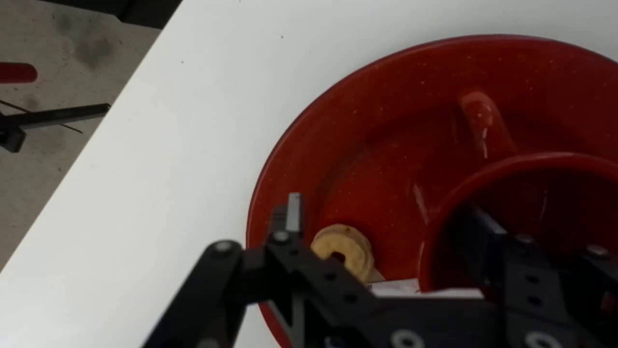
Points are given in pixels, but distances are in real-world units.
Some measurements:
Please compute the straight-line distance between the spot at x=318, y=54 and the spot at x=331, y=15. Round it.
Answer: Best guess: 2 cm.
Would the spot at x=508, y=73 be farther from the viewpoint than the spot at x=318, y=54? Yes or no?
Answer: no
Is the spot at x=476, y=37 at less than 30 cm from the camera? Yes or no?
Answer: yes
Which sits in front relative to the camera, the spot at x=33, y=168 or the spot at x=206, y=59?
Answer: The spot at x=206, y=59 is closer.
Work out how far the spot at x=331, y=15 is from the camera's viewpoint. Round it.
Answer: Estimated at 21 cm.
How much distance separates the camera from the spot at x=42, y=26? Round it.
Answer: Looks like 133 cm.
